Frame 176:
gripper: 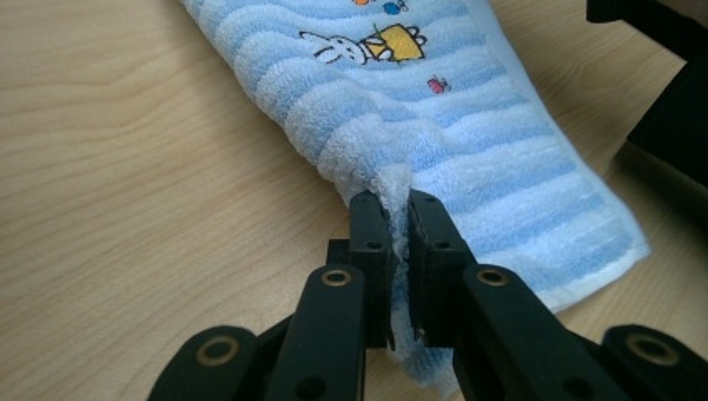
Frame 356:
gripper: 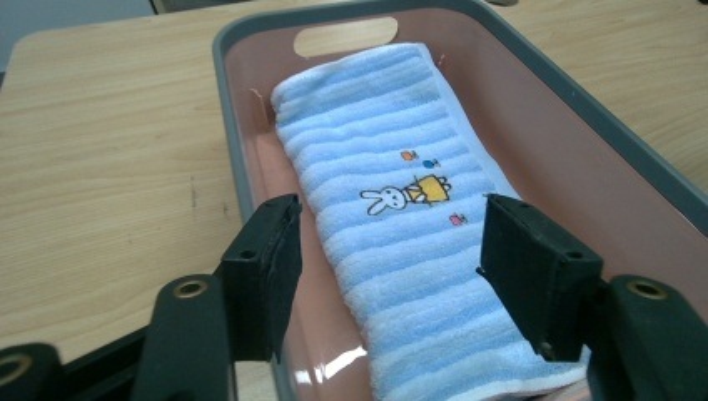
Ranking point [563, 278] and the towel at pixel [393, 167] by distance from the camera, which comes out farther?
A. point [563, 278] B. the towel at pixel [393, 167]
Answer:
B
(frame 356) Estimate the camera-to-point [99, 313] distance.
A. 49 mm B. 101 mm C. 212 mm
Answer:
C
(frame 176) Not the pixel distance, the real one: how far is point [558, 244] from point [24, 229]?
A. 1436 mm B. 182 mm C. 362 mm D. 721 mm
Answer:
B
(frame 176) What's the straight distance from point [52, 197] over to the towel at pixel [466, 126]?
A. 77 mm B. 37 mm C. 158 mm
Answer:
C
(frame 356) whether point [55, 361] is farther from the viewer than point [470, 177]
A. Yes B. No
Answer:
B
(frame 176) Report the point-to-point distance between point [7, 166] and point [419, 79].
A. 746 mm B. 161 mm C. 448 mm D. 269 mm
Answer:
B
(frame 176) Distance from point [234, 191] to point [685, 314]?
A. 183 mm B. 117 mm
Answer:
A
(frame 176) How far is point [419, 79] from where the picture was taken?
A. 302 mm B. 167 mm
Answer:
B
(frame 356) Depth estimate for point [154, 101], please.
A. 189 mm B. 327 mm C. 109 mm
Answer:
B
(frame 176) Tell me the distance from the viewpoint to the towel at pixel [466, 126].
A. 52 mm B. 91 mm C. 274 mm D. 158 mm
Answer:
D
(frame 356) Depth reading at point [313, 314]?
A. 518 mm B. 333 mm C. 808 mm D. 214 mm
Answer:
D
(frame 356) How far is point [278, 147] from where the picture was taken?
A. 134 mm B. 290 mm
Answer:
B
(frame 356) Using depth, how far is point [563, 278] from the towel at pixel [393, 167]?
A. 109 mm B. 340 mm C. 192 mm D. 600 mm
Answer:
C
